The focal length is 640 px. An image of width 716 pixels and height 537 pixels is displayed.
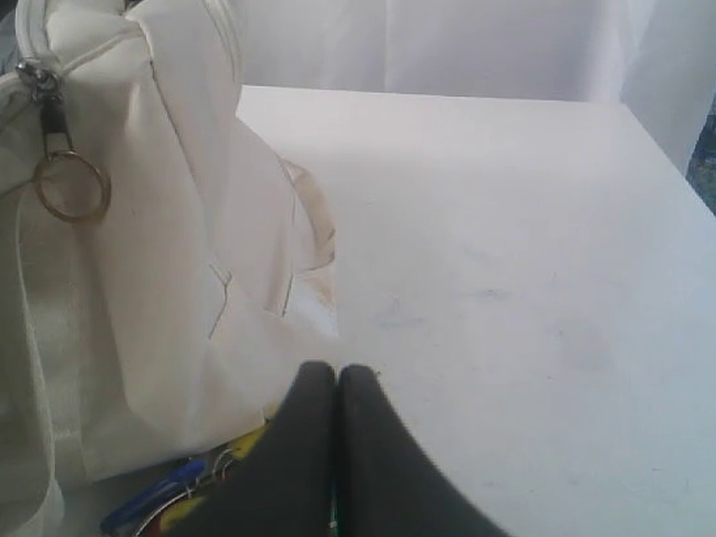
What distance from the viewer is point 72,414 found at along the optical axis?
24.6 centimetres

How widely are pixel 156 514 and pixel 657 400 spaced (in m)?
0.263

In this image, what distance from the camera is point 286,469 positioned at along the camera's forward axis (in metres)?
0.081

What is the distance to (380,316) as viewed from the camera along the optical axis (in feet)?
1.332

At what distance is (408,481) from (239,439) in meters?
0.227

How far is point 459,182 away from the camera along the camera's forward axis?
55.3 centimetres

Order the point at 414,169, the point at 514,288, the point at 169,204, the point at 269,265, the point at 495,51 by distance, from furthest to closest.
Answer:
the point at 495,51, the point at 414,169, the point at 514,288, the point at 269,265, the point at 169,204

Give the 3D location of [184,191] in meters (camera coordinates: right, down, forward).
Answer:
(-0.067, -0.030, 0.245)

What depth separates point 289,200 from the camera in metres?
0.401

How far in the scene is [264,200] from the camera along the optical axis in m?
0.368

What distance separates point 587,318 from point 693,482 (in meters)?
0.119

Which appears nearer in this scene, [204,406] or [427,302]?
[204,406]

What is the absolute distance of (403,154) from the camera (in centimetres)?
59.1

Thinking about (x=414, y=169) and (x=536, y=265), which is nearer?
(x=536, y=265)

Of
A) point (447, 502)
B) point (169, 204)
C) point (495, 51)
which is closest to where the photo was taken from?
point (447, 502)

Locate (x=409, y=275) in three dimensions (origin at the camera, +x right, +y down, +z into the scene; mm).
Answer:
(35, 4, 442)

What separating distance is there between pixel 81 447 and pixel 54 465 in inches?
0.80

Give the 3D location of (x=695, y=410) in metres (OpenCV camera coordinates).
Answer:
(0.179, 0.075, 0.354)

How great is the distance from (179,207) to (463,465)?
0.185m

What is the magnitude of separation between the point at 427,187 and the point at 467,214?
5.0 centimetres

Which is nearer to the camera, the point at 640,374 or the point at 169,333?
the point at 169,333

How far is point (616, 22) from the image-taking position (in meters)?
0.733

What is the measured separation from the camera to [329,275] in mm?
379
